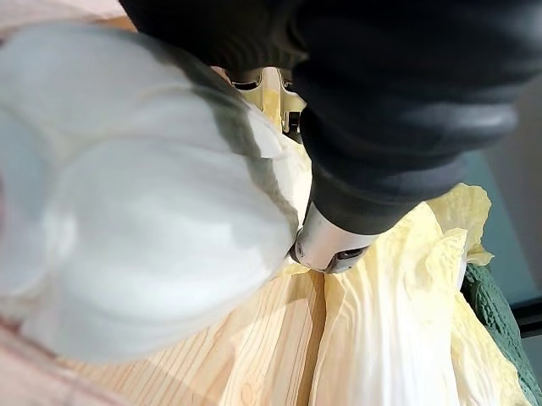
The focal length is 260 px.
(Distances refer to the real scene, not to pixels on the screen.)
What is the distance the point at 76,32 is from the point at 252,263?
0.311 feet

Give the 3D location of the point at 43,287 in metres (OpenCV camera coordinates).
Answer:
(-0.079, 0.026, 0.086)

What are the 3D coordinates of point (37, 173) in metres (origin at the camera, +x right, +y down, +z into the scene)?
(-0.073, -0.011, 0.078)

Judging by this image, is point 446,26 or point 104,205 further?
point 104,205

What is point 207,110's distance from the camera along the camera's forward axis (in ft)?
0.282

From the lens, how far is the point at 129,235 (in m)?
0.082

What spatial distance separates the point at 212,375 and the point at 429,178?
0.145 meters

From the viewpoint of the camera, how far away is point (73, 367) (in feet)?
0.368

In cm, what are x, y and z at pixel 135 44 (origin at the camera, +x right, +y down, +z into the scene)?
(-4.2, -4.9, 7.6)

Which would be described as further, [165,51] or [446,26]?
[165,51]

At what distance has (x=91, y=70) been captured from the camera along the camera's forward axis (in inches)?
2.99

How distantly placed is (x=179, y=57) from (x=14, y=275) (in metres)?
0.089

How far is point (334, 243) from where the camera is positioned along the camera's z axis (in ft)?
0.304

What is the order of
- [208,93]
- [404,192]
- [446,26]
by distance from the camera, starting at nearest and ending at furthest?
[446,26]
[404,192]
[208,93]

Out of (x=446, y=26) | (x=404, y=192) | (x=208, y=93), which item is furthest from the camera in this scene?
(x=208, y=93)

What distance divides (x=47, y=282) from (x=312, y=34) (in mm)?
107

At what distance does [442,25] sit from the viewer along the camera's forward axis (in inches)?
1.52

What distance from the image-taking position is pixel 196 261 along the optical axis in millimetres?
91

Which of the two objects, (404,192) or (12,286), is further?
(12,286)

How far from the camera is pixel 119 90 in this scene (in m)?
0.077

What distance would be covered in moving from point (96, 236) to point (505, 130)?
4.32 inches

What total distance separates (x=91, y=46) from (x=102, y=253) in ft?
0.205

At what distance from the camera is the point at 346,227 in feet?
0.266
